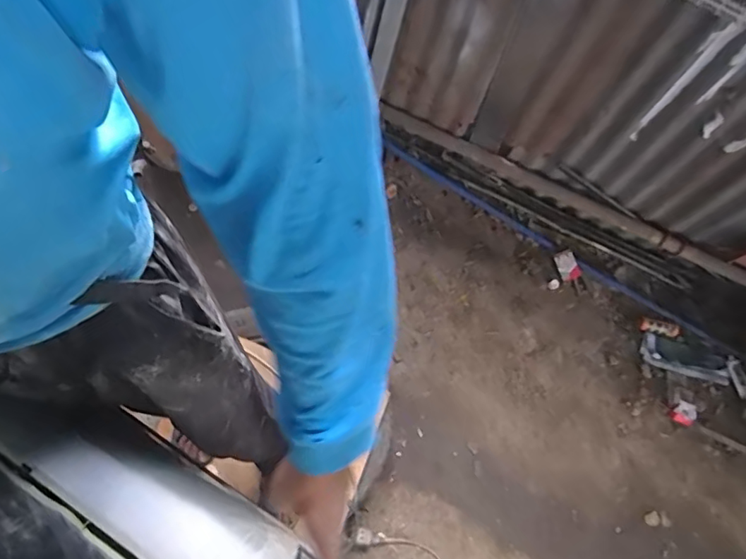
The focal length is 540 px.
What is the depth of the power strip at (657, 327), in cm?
167.5
